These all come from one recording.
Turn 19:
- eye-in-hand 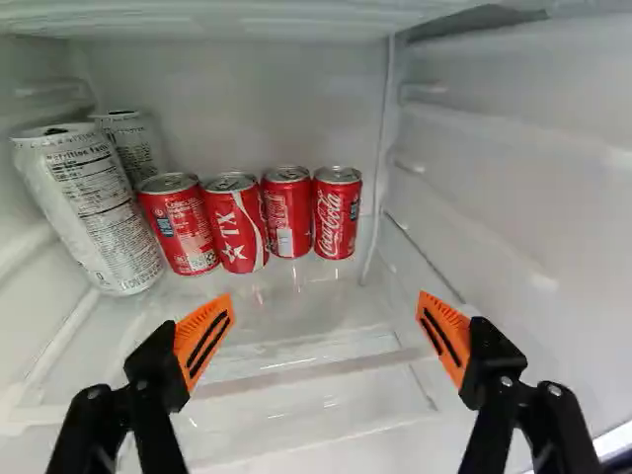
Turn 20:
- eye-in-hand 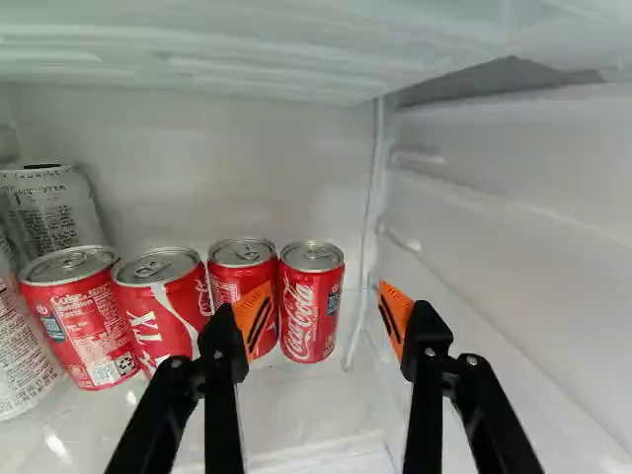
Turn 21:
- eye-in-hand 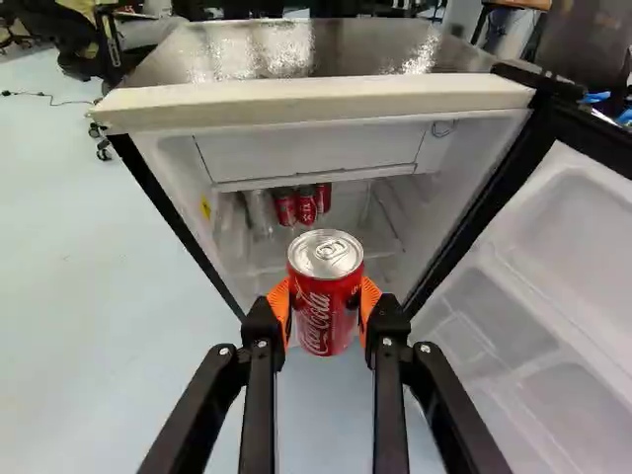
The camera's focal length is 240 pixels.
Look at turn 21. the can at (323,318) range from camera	14.3 centimetres
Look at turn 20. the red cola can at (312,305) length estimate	11.3 centimetres
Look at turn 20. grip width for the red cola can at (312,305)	5.1 centimetres
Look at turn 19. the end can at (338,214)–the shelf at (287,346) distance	25.3 centimetres
